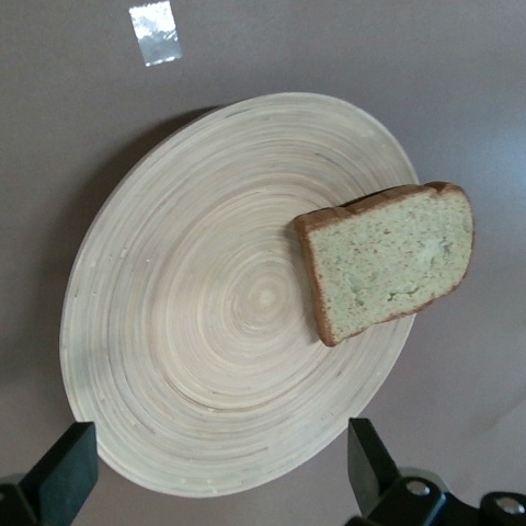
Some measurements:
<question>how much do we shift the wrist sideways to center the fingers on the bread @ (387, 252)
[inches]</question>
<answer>right by 4.6 in</answer>
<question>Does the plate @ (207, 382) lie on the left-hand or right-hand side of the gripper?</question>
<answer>left</answer>
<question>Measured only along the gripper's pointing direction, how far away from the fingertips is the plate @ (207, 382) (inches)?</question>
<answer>6.2 in</answer>
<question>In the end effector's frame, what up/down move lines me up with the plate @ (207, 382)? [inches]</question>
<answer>down by 1.6 in</answer>
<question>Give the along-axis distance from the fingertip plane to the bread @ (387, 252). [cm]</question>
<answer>17.4 cm</answer>
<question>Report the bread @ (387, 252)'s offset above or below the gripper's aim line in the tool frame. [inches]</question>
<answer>up by 2.3 in</answer>
